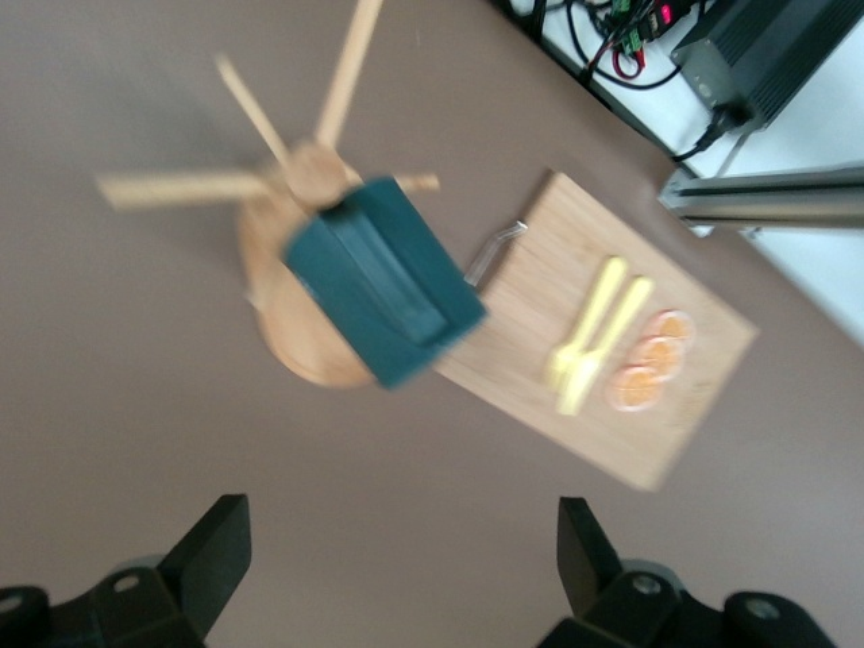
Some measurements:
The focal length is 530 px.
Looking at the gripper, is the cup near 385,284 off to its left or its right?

left

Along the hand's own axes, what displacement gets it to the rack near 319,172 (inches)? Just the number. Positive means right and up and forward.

-1.4, 4.8, 2.2

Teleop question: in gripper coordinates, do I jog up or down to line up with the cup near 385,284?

up

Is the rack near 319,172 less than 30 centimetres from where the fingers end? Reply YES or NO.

YES

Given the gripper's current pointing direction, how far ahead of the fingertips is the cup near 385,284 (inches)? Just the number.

2.7

